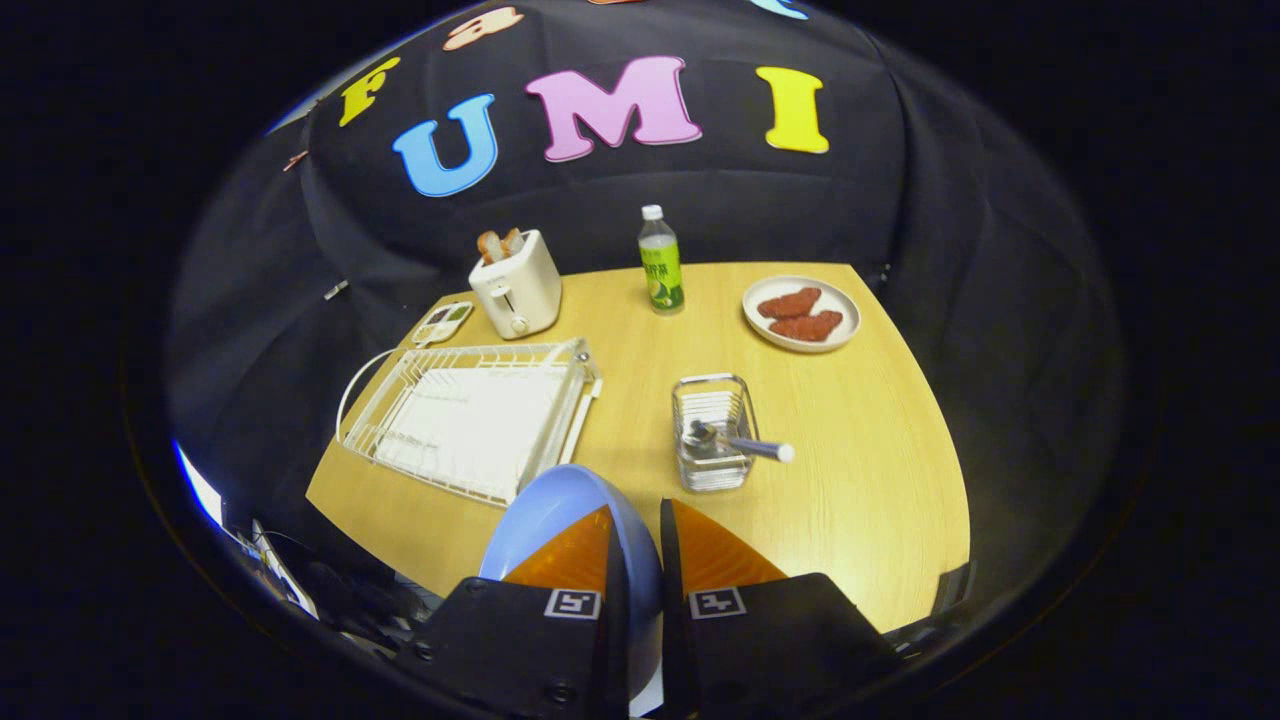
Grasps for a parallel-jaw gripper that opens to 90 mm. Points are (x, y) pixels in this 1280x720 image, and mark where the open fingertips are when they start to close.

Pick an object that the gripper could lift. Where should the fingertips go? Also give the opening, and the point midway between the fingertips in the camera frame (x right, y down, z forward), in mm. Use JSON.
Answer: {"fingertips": [[669, 444], [757, 430]], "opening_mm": 90, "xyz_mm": [66, 73, 317]}

